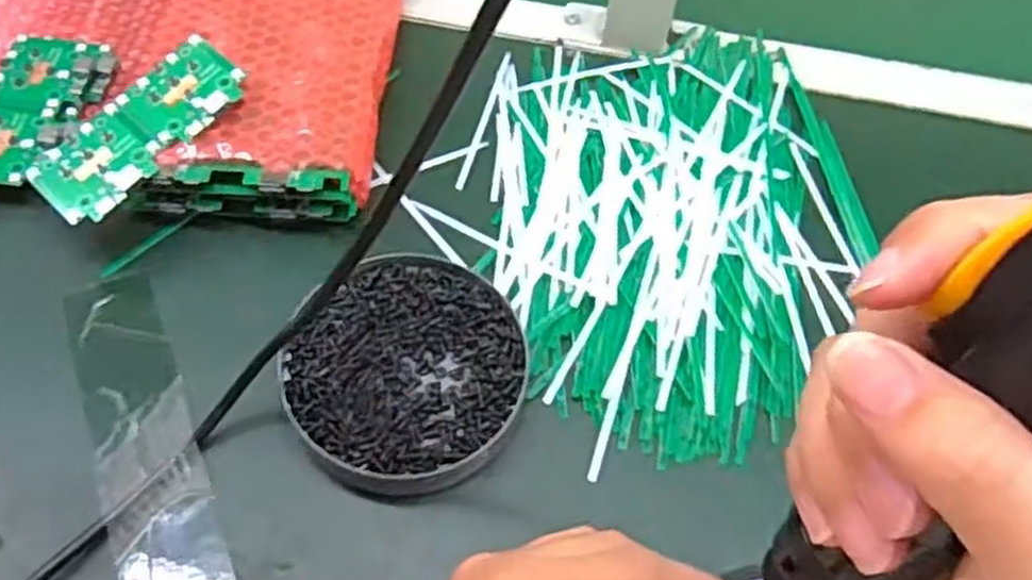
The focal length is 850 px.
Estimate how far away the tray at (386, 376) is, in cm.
39.7
